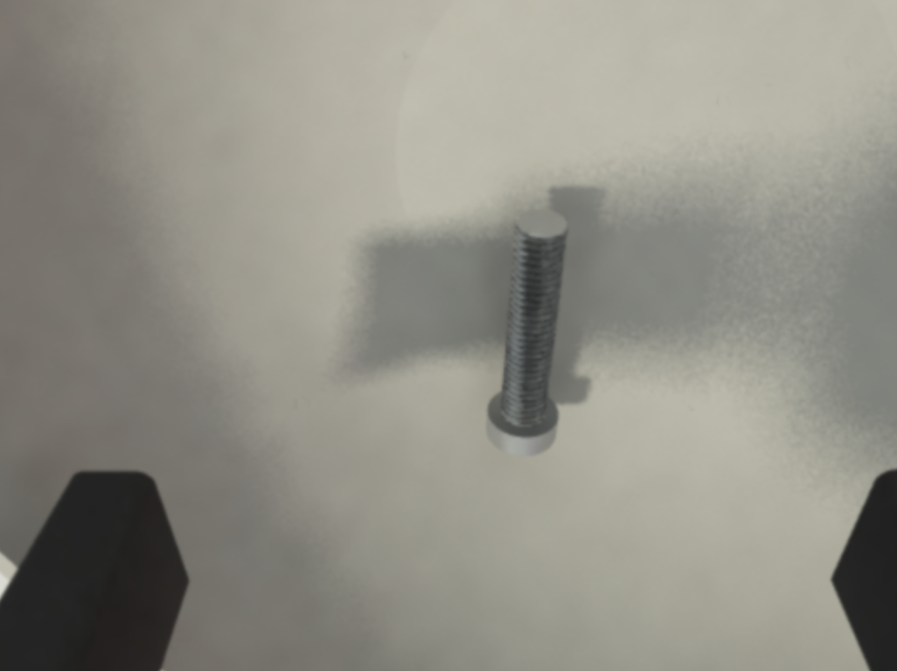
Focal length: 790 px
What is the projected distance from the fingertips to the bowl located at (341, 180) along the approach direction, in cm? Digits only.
4.6
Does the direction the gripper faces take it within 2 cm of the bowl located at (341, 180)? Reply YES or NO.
NO.
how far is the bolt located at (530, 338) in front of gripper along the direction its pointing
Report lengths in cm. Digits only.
3.3
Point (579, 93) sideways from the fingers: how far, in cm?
1.1 to the right
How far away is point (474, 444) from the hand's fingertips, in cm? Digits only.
4.6
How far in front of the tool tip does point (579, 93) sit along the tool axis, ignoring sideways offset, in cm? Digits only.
4.6
